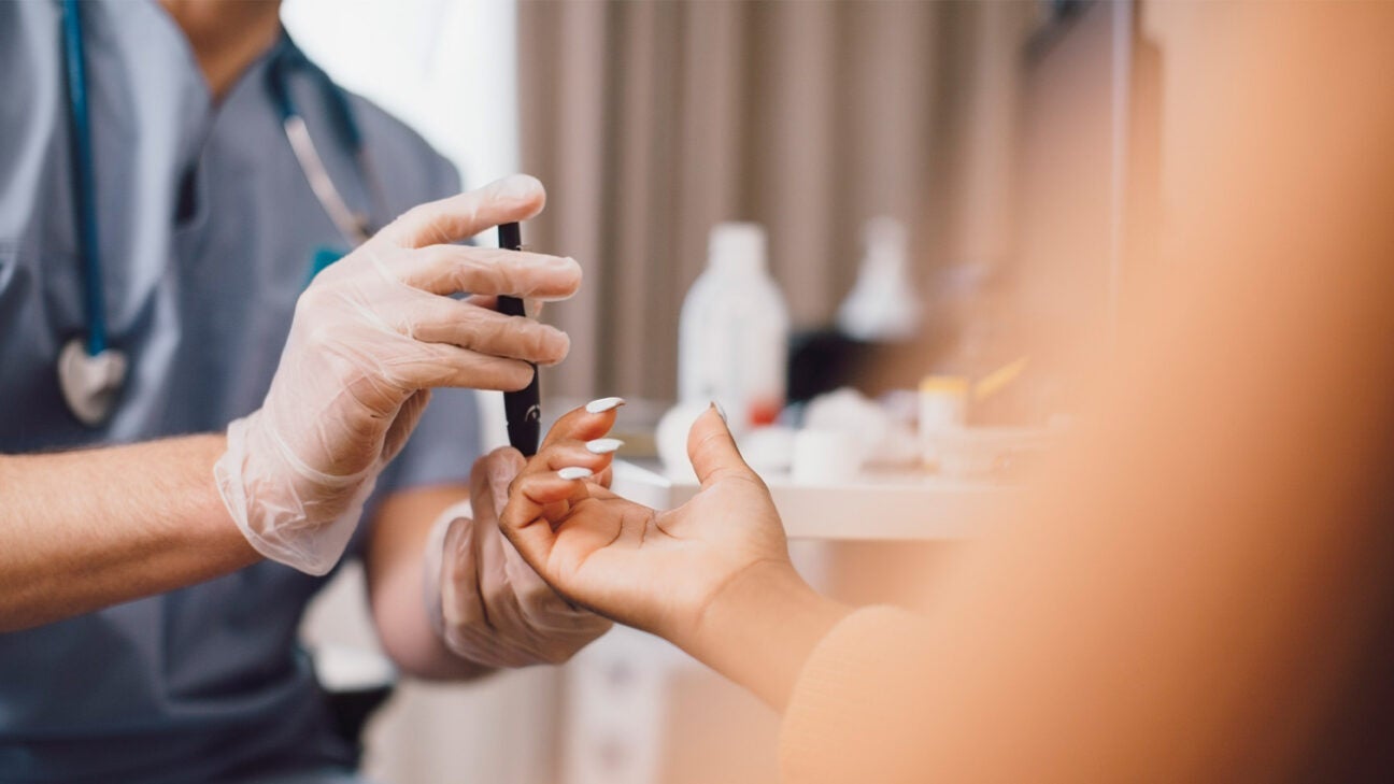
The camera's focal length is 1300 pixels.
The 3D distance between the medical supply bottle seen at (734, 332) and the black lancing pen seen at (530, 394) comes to 34 cm.
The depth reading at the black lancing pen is 55 cm.
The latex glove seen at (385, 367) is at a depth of 52 cm.
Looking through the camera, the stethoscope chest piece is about 65 cm away.
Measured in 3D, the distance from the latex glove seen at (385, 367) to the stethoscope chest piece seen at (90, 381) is 22 cm.
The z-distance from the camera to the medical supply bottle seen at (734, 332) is 87 cm.
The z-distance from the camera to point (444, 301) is 52 cm.
